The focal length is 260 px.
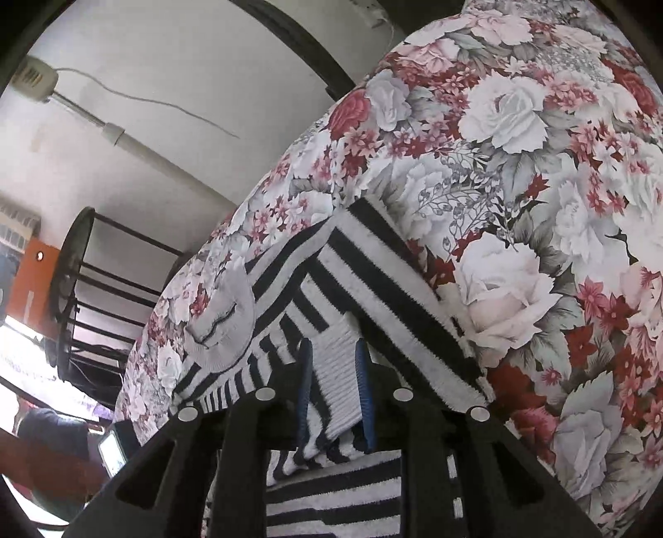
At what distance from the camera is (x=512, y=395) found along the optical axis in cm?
9.5

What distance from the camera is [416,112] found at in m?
0.180

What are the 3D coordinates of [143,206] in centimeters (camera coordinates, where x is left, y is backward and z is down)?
(58.1, -60.0, -21.5)

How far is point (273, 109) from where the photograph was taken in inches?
21.69

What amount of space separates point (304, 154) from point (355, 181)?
77mm

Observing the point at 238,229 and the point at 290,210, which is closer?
the point at 290,210

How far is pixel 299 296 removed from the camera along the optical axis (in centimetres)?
20.0

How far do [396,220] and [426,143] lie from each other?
0.236 ft

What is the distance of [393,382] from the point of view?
8.6 centimetres

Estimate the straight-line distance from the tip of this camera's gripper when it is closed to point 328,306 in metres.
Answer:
0.048

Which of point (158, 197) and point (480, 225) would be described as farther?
point (158, 197)

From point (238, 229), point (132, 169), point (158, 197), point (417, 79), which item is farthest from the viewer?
point (158, 197)

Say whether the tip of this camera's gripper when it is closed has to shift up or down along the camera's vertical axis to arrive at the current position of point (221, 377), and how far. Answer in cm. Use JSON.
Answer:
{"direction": "down", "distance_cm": 7.5}

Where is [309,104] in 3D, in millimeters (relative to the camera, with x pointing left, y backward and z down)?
(58, -572, -468)

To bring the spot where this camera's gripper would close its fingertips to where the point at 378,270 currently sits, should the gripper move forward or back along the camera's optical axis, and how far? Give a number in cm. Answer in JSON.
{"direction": "forward", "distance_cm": 2.3}

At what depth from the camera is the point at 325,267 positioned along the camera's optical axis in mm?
184

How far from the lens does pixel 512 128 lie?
12.7 cm

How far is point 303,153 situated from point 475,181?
17.5 centimetres

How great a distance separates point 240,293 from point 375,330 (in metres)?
0.158

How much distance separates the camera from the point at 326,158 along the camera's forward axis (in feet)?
0.716

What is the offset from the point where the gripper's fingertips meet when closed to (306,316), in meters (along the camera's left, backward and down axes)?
(0.020, -0.061, -0.005)

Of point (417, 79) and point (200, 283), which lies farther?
point (200, 283)

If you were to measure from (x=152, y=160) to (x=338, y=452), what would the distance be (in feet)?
1.848

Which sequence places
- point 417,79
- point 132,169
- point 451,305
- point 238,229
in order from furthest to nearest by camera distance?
point 132,169 → point 238,229 → point 417,79 → point 451,305

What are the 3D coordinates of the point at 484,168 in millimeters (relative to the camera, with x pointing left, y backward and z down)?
(-107, -140, -74)

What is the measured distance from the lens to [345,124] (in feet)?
0.680

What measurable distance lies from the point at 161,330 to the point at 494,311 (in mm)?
465
